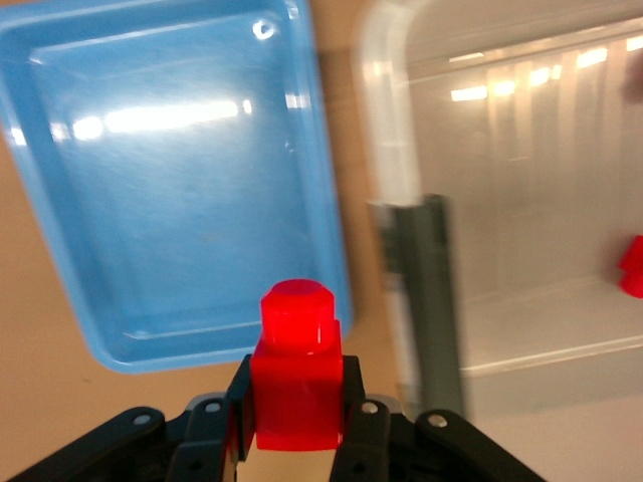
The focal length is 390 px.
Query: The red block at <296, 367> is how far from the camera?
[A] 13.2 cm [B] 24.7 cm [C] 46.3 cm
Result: A
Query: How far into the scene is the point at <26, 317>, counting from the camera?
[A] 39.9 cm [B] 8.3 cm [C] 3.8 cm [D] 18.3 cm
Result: A
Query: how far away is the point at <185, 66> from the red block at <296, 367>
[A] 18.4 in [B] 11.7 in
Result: B
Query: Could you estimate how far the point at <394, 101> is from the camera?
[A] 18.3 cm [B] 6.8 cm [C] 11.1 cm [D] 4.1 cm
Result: A
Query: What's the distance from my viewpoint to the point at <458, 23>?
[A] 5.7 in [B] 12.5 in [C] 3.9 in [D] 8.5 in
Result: B
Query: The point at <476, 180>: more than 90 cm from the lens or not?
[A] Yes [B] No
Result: B
